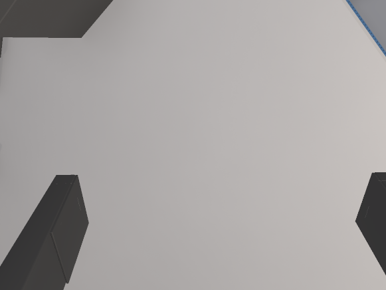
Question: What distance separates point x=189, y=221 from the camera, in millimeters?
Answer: 252

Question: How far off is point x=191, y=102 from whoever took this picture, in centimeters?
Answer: 22.6

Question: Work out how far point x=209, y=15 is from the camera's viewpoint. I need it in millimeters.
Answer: 207

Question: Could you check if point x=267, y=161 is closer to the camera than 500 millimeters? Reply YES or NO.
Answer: YES

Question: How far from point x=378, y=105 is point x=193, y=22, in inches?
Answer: 4.8

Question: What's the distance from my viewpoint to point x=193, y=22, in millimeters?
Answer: 211

